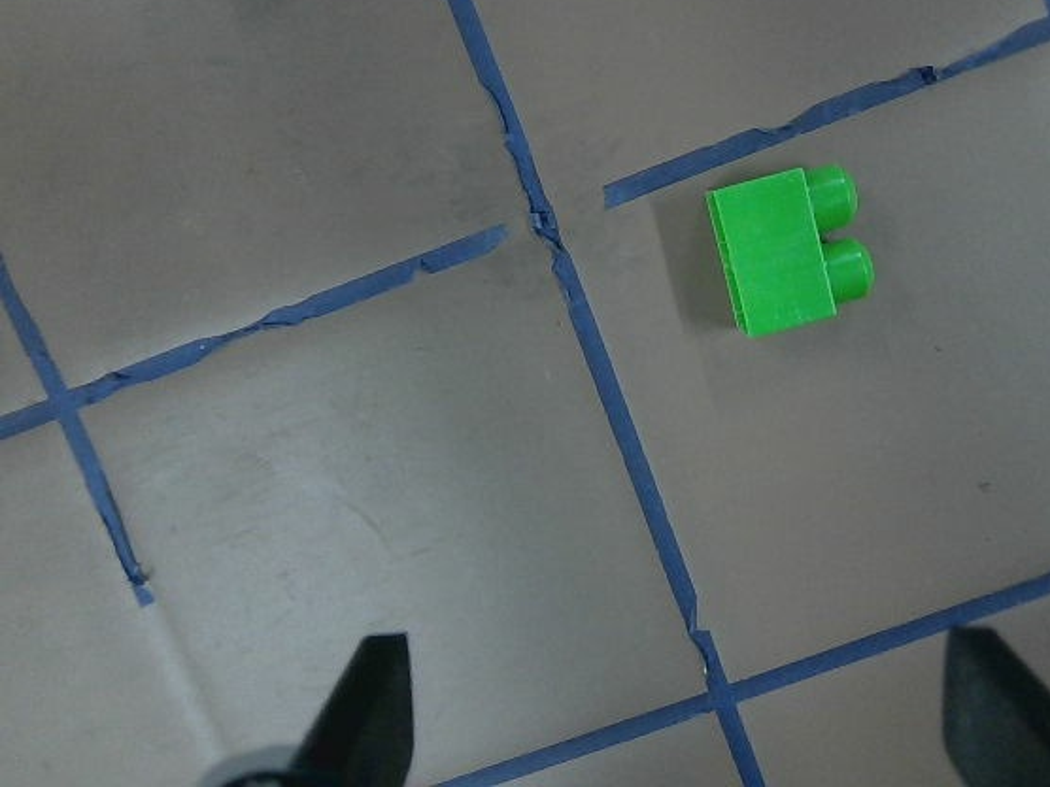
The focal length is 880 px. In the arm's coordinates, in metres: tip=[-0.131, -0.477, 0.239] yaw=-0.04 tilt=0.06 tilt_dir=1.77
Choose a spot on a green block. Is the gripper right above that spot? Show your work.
Green block: at (790, 276)
Where the gripper would land: (644, 432)
Gap right in the picture ≈ 0.060 m
Gap up in the picture ≈ 0.069 m
Picture right, in the arm's axes = (cos(yaw), sin(yaw)) = (cos(-0.04), sin(-0.04)) = (0.999, -0.040)
Picture up, in the arm's axes = (-sin(yaw), cos(yaw)) = (0.040, 0.999)
Move = gap right × picture right + gap up × picture up = 0.060 × (0.999, -0.040) + 0.069 × (0.040, 0.999) = (0.063, 0.067) m
Goal = tip + move = (-0.131, -0.477) + (0.063, 0.067) = (-0.068, -0.410) m
Distance to move = √(0.063² + 0.067²) = 0.092 m
Lined up (within 0.02 m)? 0.092 ≥ 0.02, so no
